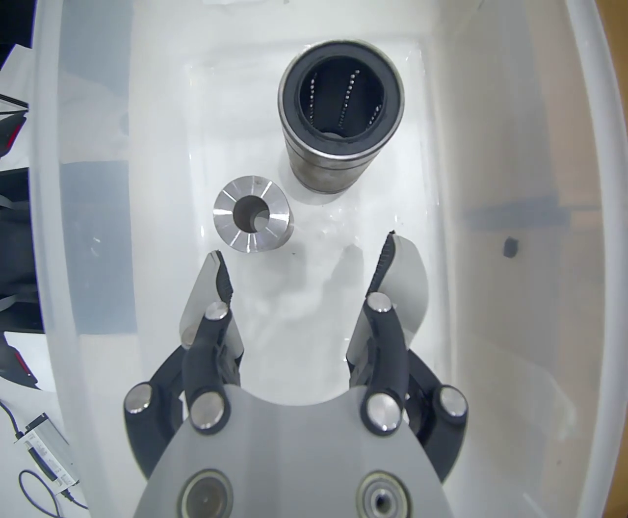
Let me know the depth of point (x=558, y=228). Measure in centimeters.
Maybe 8.4 cm.
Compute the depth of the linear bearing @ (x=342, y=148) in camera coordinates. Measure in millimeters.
93 mm from the camera.
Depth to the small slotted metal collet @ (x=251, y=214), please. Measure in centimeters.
Roughly 12.1 cm.
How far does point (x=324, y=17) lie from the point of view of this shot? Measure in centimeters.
That's 14.3 cm.
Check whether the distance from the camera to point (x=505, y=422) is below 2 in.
nope
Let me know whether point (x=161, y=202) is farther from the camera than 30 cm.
nope
